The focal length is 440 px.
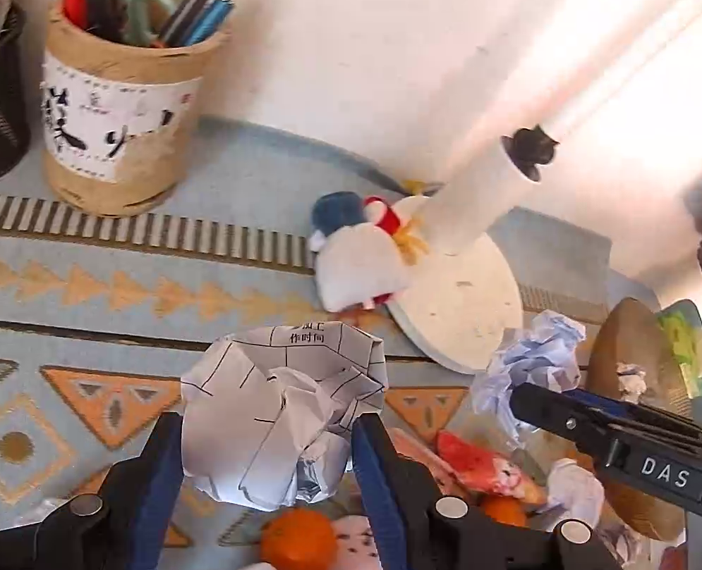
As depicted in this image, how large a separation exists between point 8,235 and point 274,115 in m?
0.206

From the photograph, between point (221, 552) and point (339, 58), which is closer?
point (221, 552)

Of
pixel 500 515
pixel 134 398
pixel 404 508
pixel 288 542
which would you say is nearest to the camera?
pixel 404 508

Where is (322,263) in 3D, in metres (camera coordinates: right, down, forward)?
(-0.018, -0.014, 0.275)

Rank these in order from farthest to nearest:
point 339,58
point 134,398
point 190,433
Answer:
point 339,58 → point 134,398 → point 190,433

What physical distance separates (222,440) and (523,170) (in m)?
0.262

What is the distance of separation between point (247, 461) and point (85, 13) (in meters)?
0.202

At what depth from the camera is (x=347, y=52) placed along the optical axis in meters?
0.267

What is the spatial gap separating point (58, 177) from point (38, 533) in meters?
0.218

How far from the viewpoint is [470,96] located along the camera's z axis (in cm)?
31.3

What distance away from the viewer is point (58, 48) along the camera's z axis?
13.9cm

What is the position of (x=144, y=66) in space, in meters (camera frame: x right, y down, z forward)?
(-0.084, -0.097, 0.155)

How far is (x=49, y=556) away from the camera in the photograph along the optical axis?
0.156ft

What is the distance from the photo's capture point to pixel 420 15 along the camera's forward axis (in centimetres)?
24.6

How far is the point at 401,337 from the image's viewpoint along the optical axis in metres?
0.306

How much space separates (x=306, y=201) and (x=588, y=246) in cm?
40.0

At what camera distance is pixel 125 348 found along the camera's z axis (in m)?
0.204

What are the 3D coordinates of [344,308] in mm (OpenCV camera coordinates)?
(-4, 15, 280)

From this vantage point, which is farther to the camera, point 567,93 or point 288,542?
point 567,93

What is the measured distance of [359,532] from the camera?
196 mm

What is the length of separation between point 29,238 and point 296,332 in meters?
0.182

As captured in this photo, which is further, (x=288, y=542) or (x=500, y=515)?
(x=500, y=515)

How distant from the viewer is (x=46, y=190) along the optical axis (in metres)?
0.218
